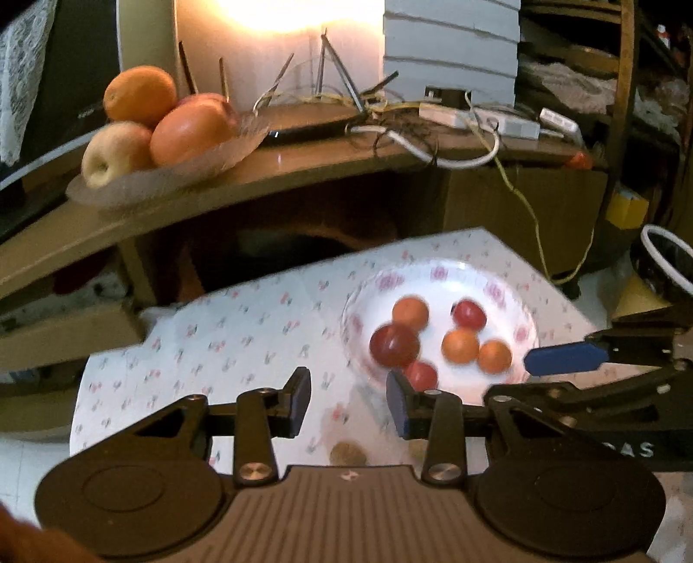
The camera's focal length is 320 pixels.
Q1. Compare the depth of pixel (439, 309) and pixel (522, 81). Which is farther?
A1. pixel (522, 81)

Q2. Estimate how far from the lens pixel (378, 68) is. In m, please. A rough figure will do. Number only.
A2. 0.57

Q3. What's the depth to pixel (412, 54)? In m, please. A rough figure will do. Number only.
A3. 0.54

Q4. Is pixel (297, 179) in excess of 0.1 m from the lens?
A4. yes

Q5. need distance pixel (297, 179) to pixel (123, 358)
In m, please. A rough figure will do. Number only.
A5. 0.27

Q6. Is the camera closer to pixel (619, 265) than to pixel (123, 358)?
A6. no

Q7. What's the spatial distance between pixel (439, 309) and pixel (412, 54)? In m, please. A rough figure will do. Number only.
A7. 0.59

